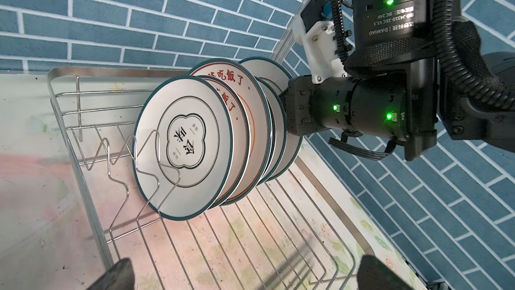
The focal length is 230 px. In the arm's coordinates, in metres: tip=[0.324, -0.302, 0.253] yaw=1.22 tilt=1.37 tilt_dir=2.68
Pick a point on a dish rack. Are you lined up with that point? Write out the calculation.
Dish rack: at (246, 262)
Going straight down, the gripper lands: below the image
Error right in the image ≈ 0.131 m
Error up in the image ≈ 0.115 m
Image right, in the arm's axes = (cos(yaw), sin(yaw)) = (cos(1.22), sin(1.22)) = (0.344, 0.939)
Image up, in the arm's axes = (-sin(yaw), cos(yaw)) = (-0.939, 0.344)
Move = error right × image right + error up × image up = 0.131 × (0.344, 0.939) + 0.115 × (-0.939, 0.344) = (-0.063, 0.163) m
New position = tip + move = (0.324, -0.302) + (-0.063, 0.163) = (0.261, -0.139) m
Distance to move = √((-0.063)² + 0.163²) = 0.175 m
Lined up (within 0.02 m)? 0.175 ≥ 0.02, so no
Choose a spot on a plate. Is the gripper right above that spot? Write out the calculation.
Plate: at (184, 109)
Going straight down, the gripper lands: below the image
Error right in the image ≈ -0.033 m
Error up in the image ≈ 0.232 m
Image right, in the arm's axes = (cos(yaw), sin(yaw)) = (cos(1.22), sin(1.22)) = (0.344, 0.939)
Image up, in the arm's axes = (-sin(yaw), cos(yaw)) = (-0.939, 0.344)
Move = error right × image right + error up × image up = -0.033 × (0.344, 0.939) + 0.232 × (-0.939, 0.344) = (-0.229, 0.049) m
New position = tip + move = (0.324, -0.302) + (-0.229, 0.049) = (0.095, -0.253) m
Distance to move = √((-0.229)² + 0.049²) = 0.234 m
Lined up (within 0.02 m)? 0.234 ≥ 0.02, so no
